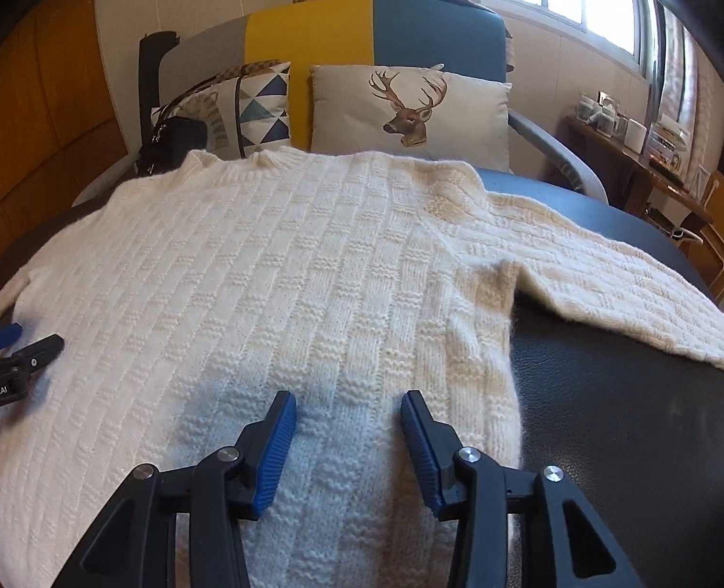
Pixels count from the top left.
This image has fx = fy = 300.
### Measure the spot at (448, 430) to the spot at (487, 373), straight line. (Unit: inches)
Around 1.9 in.

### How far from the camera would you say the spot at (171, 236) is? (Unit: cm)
Around 21.2 cm.

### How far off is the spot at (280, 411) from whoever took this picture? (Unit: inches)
Around 3.8 in.

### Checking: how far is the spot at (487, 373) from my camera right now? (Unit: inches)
Around 4.9 in.

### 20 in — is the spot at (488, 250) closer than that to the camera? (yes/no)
Yes.

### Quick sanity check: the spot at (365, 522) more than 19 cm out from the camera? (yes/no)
No.

